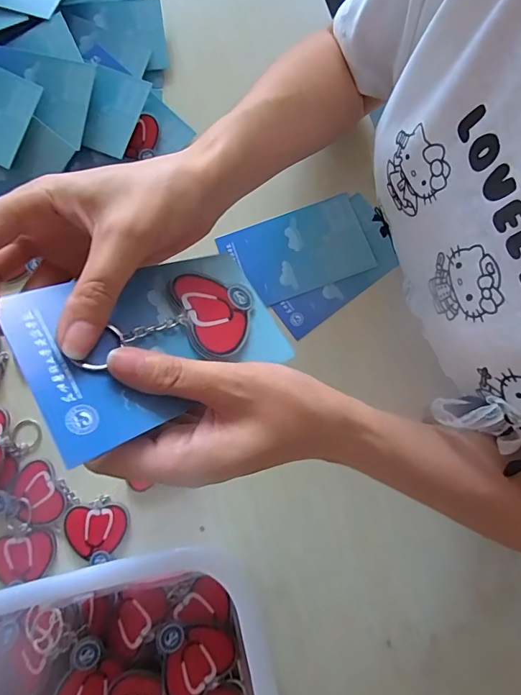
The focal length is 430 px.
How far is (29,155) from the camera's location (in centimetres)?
39.5

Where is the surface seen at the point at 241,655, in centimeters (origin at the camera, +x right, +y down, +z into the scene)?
(-1.2, 22.0, 35.2)

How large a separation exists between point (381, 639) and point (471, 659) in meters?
0.067

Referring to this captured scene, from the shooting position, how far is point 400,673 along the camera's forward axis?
0.357 metres

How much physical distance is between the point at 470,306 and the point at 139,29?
1.435ft

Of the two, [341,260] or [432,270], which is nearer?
[432,270]

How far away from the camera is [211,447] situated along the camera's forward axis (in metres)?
0.194

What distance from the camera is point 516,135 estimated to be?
0.186m

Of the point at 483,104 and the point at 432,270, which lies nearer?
the point at 483,104

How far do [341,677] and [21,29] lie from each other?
0.636 m

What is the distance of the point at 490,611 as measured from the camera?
0.358m

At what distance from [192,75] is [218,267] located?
314 millimetres

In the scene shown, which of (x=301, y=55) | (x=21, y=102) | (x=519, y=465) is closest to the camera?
(x=519, y=465)

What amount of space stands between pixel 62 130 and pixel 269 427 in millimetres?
362

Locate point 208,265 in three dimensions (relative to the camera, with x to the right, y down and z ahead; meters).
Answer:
(-0.031, -0.051, 0.257)

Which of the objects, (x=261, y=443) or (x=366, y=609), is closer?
(x=261, y=443)

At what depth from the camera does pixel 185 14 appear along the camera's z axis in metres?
0.432

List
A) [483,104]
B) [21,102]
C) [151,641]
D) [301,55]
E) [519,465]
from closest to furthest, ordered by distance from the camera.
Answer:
[483,104]
[519,465]
[301,55]
[151,641]
[21,102]

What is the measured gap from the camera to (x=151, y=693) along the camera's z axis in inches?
13.32

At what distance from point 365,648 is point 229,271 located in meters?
0.311

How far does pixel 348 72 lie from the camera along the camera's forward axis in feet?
1.022

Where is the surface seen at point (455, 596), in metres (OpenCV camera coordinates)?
(0.156, 0.192, 0.363)

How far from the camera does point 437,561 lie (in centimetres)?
37.1
